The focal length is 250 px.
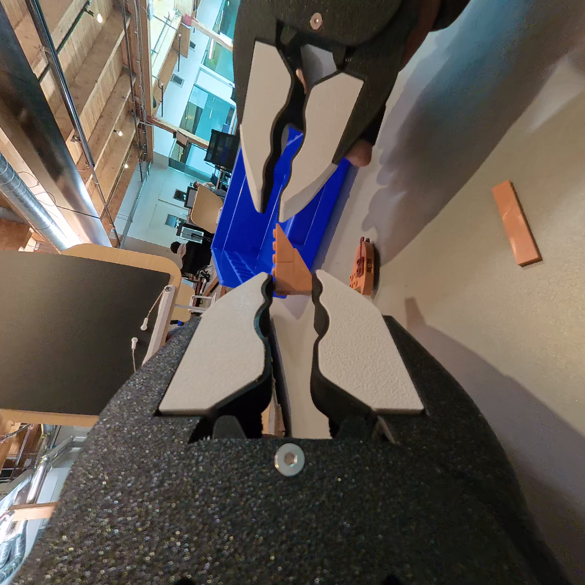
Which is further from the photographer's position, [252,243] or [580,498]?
[252,243]

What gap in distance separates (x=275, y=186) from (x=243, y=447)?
1.731ft

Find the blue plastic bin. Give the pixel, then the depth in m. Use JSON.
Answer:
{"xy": [243, 228], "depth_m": 0.521}

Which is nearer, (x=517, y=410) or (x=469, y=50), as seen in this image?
(x=517, y=410)

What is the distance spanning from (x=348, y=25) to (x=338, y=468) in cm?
17.9

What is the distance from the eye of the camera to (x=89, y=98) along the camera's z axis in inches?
161.08

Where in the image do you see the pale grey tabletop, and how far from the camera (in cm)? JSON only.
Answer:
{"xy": [474, 285], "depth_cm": 13.4}

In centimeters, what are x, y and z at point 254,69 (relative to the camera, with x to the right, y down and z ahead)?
(-2.2, -12.8, 14.1)

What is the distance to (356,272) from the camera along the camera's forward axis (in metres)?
0.205

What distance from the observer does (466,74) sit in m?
0.172

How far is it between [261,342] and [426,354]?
5.3 centimetres

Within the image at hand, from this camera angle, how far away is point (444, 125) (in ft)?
0.584

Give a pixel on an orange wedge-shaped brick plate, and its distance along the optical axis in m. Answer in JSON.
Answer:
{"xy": [289, 266], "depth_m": 0.130}

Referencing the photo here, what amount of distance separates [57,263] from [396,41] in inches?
25.67

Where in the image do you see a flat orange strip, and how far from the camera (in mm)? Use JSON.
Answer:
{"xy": [516, 223], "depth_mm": 121}

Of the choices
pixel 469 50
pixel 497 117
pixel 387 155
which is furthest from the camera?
pixel 387 155

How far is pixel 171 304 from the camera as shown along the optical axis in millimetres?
517

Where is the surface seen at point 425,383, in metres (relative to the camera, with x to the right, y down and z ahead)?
(0.037, 0.026, 0.069)

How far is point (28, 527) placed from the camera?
172.43 inches

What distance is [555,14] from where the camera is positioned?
0.130 m

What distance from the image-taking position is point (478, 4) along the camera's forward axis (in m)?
0.176
